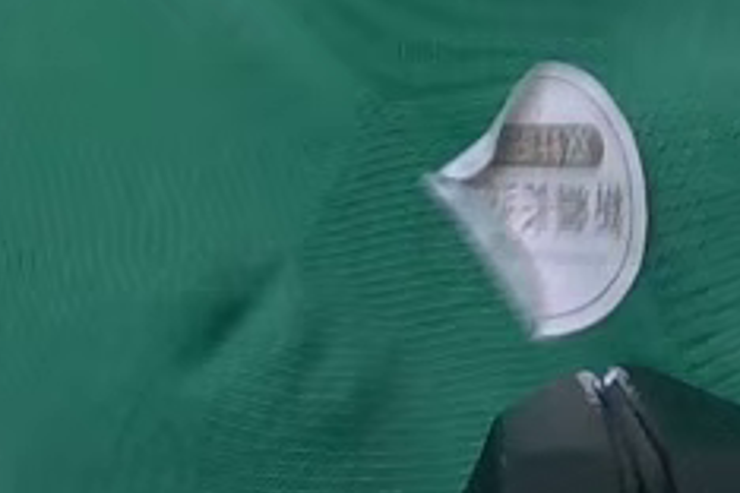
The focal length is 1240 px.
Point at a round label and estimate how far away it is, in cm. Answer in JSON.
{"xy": [555, 197], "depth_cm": 11.5}
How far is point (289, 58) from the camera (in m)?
0.126
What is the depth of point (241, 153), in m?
0.120
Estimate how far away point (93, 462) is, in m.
0.103
